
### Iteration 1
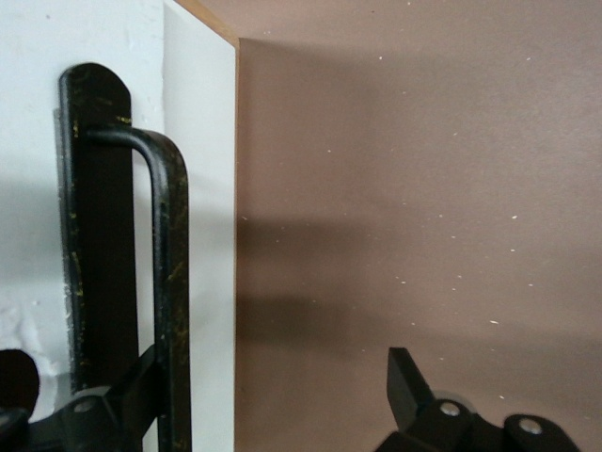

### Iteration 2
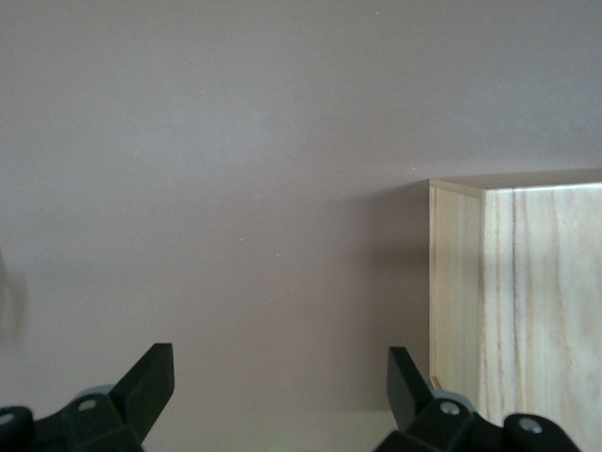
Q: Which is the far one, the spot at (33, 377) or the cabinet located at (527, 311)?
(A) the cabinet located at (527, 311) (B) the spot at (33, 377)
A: B
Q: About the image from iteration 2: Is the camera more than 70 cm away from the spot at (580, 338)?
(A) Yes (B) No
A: B
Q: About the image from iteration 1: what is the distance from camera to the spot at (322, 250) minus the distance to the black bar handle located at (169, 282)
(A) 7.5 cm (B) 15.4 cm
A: B
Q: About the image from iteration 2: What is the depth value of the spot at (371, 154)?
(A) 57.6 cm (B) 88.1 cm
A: A
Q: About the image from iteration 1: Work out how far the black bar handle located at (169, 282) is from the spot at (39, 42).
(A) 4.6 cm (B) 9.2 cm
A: B
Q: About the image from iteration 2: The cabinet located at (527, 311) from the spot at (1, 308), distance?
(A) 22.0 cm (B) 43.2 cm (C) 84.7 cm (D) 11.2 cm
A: C
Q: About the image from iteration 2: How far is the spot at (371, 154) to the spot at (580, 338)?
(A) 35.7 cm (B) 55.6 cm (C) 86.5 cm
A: A
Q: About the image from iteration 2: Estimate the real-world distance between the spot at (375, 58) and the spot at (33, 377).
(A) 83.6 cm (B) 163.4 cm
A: A
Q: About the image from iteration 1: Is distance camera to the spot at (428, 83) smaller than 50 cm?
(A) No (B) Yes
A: B
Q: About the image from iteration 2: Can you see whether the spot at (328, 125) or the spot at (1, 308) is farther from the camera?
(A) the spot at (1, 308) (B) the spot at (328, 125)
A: A
